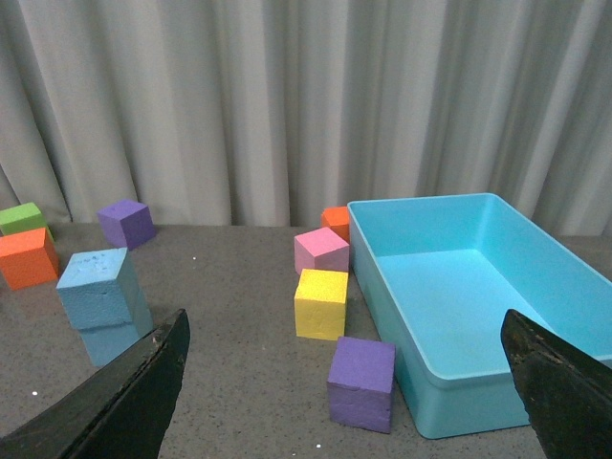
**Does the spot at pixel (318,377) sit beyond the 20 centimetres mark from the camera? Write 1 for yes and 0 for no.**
1

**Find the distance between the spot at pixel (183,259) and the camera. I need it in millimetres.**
Roughly 622 millimetres.

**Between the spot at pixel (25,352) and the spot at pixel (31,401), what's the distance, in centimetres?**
Somewhere around 8.2 centimetres.

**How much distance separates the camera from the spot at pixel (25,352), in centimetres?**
Somewhere near 45.4 centimetres.

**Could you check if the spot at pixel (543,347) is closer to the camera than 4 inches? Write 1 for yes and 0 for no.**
1

